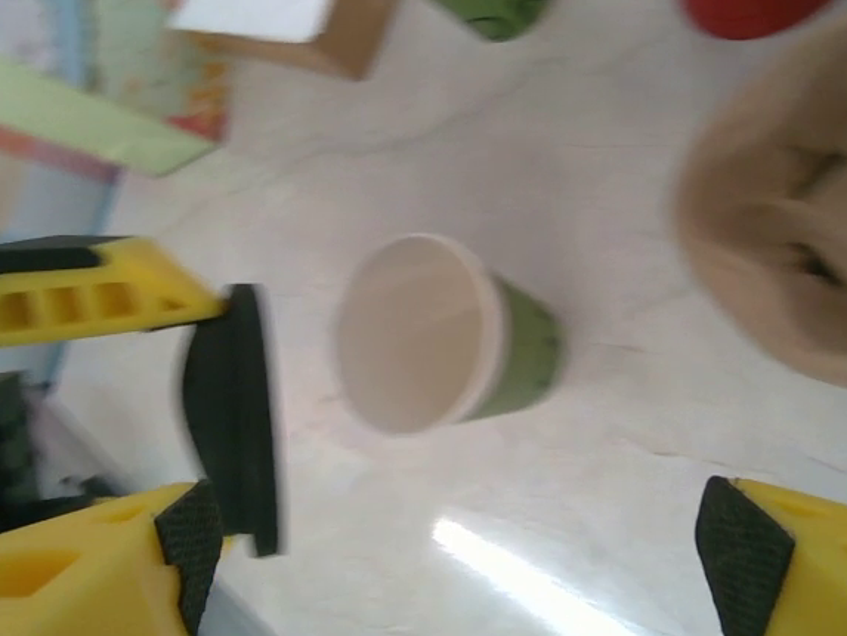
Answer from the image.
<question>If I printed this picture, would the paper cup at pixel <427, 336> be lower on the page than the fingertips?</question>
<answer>No.</answer>
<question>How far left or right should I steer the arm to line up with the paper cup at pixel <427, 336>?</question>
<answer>1.3 cm to the left.</answer>
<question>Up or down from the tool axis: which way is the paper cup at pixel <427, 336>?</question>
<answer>Go down.</answer>
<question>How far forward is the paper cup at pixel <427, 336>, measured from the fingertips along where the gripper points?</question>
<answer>The paper cup at pixel <427, 336>: 19.1 cm.</answer>
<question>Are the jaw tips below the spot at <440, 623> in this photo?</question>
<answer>No.</answer>
